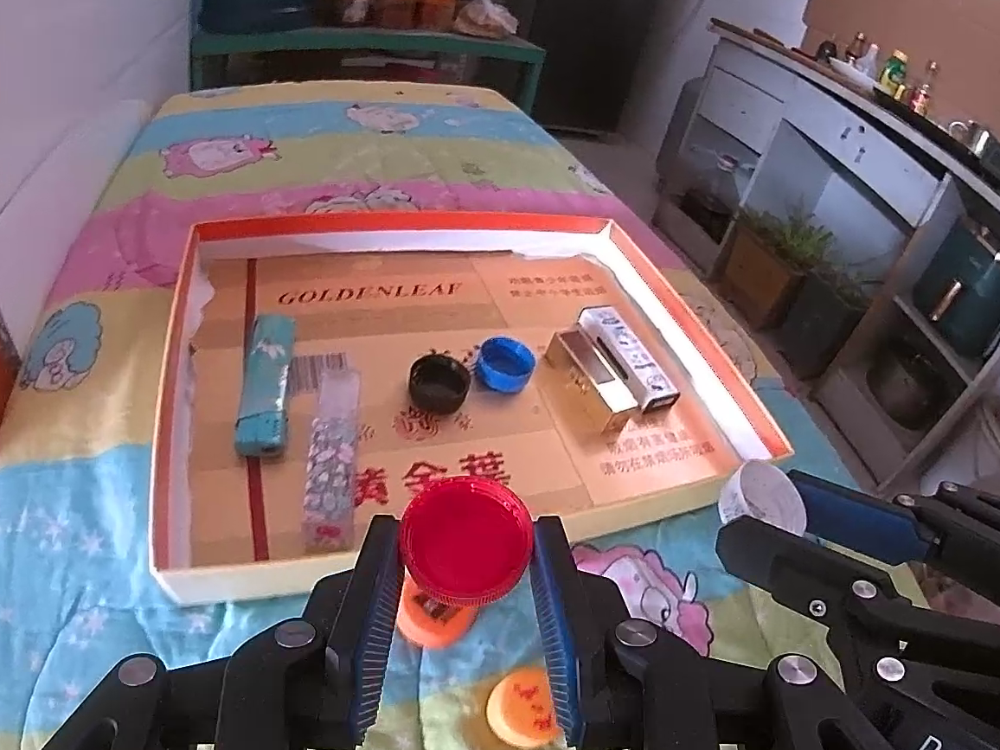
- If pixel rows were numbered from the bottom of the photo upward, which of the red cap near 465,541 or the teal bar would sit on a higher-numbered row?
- The teal bar
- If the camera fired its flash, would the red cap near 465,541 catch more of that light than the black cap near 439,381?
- Yes
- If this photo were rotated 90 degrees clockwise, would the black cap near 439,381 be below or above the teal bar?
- Below
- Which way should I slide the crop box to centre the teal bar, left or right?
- Left
